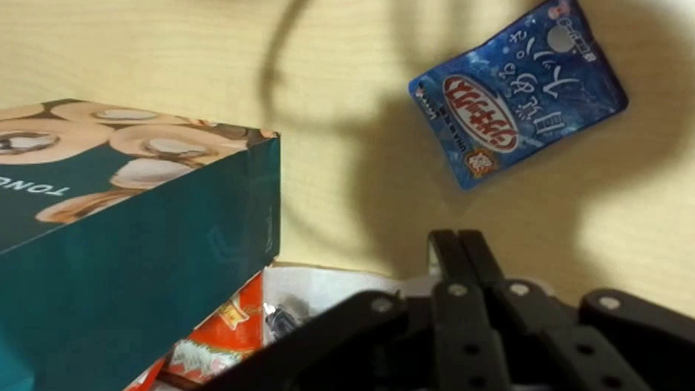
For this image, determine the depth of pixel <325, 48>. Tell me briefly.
The scene depth at pixel <325, 48> is 407 mm.

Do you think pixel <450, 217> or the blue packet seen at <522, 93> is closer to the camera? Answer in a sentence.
Weighing pixel <450, 217> against the blue packet seen at <522, 93> for camera distance, the nearer is the blue packet seen at <522, 93>.

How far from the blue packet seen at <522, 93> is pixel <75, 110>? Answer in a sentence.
The actual distance between pixel <75, 110> and the blue packet seen at <522, 93> is close to 346 mm.

